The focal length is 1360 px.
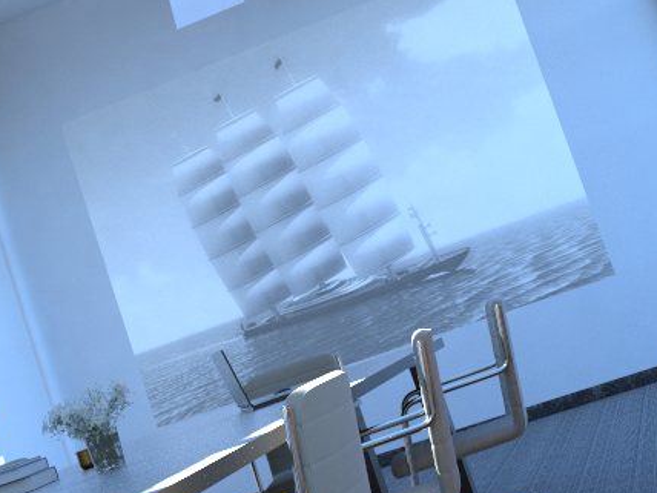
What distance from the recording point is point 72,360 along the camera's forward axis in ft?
33.2

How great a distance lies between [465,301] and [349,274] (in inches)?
33.2

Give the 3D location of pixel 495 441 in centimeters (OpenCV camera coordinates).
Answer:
(69, 81, 575)

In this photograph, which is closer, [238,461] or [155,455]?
[238,461]

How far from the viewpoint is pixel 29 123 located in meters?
10.2

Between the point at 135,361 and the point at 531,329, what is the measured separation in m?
2.90

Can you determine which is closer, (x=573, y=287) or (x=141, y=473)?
(x=141, y=473)

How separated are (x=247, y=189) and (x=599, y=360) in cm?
272

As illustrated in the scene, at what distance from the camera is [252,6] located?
31.9 feet

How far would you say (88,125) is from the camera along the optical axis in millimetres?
10060

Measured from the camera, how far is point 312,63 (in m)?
9.64

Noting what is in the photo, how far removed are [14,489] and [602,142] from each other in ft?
17.1

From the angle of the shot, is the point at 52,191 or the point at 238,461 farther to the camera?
the point at 52,191

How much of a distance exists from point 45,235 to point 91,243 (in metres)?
0.38

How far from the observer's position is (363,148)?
31.4ft

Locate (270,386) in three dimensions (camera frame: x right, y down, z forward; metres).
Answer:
(-0.31, 0.74, 7.28)

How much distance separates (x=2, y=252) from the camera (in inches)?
400

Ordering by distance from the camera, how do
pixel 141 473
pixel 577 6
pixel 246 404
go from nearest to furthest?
pixel 141 473 → pixel 246 404 → pixel 577 6

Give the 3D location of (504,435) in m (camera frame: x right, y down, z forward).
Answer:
(0.73, 0.78, 5.74)

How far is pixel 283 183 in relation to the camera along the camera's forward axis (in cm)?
971

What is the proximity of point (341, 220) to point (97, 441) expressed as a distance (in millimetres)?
4997

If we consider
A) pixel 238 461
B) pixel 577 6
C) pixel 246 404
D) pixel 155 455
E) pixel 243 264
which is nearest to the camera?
pixel 238 461

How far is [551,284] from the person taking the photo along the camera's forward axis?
927 cm
